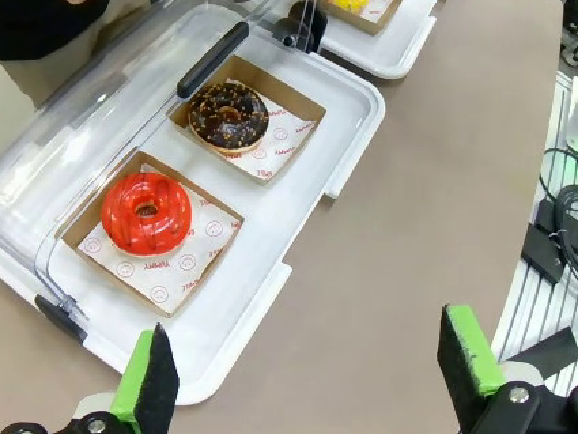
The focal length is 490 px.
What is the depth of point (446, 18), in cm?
76.8
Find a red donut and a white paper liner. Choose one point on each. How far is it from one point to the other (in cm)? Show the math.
Red donut: at (146, 207), depth ≈ 49.6 cm
White paper liner: at (163, 279), depth ≈ 48.4 cm
Offset in the image plane ≈ 7.5 cm
Depth offset = 49.6 - 48.4 = 1.2 cm
Distance = √(offset in the image plane² + depth offset²) = √(7.5² + 1.2²) = 7.6 cm
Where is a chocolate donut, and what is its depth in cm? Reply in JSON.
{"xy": [227, 112], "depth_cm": 56.9}
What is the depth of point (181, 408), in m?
0.432
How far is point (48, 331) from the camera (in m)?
0.448
